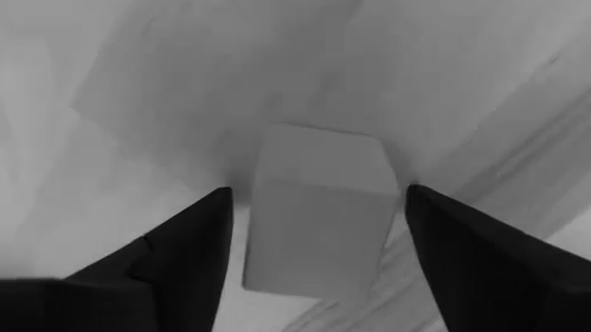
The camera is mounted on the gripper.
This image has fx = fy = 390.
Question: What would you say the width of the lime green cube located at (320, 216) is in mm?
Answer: 32 mm

